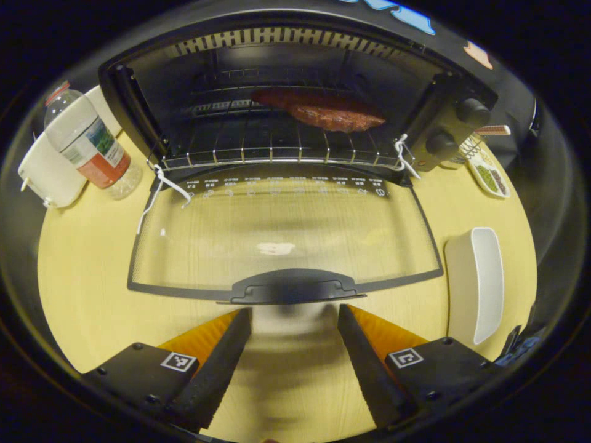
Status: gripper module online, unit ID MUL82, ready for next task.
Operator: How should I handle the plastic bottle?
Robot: Grip it gently around the middle so the thin plastic doesn't crush.
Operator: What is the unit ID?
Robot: The unit ID is MUL82.
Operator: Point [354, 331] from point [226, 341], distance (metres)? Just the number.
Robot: 0.077
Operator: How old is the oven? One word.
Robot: Unknown
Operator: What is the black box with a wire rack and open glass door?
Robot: It is a toaster oven.
